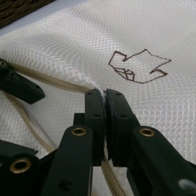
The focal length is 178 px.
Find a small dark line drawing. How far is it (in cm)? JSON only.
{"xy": [138, 67], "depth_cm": 20.7}
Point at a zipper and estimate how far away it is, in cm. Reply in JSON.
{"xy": [38, 131], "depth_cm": 16.7}
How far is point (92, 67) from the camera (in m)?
0.188
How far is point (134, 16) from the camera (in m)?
0.262
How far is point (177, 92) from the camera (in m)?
0.178
